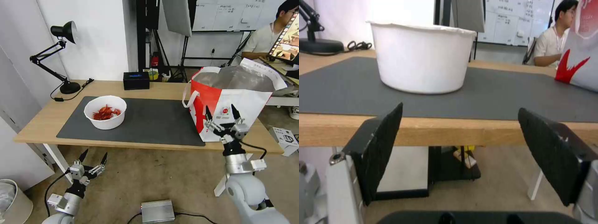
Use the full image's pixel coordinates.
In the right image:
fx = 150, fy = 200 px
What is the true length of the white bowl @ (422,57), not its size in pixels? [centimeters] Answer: 18.9 centimetres.
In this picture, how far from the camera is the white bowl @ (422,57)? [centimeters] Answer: 26.9 centimetres.
